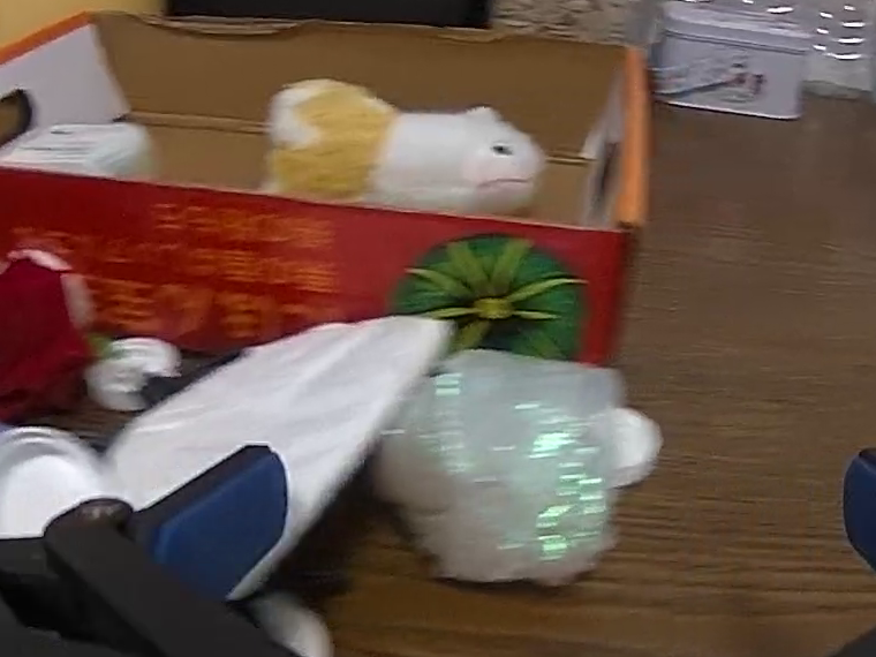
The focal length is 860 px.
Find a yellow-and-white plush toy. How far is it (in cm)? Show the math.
Pixel: (339, 141)
Edges: (268, 133), (543, 165)
Span in pixels = √((543 − 268)² + (165 − 133)²) = 277 px
True span ≈ 12.0 cm
Depth = focal length × true span ÷ span in pixels = 860 × 12.0 ÷ 277 = 37.3 cm
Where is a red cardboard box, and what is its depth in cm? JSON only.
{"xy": [198, 259], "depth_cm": 25.6}
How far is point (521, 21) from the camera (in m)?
0.599
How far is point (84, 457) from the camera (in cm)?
19.0
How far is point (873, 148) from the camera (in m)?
0.570
